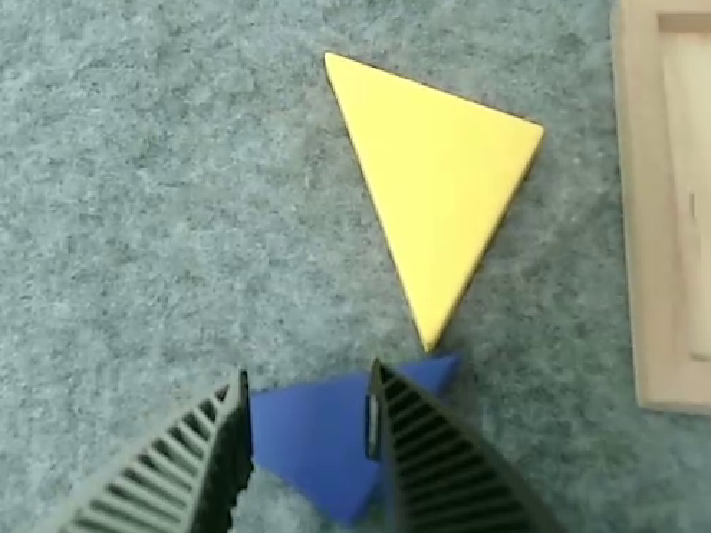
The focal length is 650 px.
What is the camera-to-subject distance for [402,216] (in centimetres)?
16.0

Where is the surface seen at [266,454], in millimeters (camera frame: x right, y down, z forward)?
(-19, 41, 138)

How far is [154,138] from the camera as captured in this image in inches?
7.12

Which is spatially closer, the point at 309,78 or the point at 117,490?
the point at 117,490

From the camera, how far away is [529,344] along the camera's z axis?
0.506 feet

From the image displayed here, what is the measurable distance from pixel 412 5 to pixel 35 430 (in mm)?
152

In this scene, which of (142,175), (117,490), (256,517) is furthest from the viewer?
(142,175)

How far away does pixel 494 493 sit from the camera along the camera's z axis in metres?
0.095

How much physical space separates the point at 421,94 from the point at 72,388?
4.60 inches

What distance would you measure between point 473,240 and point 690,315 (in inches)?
2.01

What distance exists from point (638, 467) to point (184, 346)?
0.108 metres

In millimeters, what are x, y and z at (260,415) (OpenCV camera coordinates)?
(-21, 33, 141)

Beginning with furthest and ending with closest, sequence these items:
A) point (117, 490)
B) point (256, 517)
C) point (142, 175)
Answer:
1. point (142, 175)
2. point (256, 517)
3. point (117, 490)

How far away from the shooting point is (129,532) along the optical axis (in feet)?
0.262

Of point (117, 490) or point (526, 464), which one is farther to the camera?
point (526, 464)

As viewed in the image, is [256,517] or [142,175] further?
[142,175]

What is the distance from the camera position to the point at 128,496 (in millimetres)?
87

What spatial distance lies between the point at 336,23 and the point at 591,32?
0.068 metres

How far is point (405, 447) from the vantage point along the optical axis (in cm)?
10.6

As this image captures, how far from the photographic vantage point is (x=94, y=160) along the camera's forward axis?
0.592ft

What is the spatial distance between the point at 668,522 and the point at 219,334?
0.109m

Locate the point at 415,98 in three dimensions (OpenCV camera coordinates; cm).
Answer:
(1.5, -4.3, 17.1)

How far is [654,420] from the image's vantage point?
0.483 ft
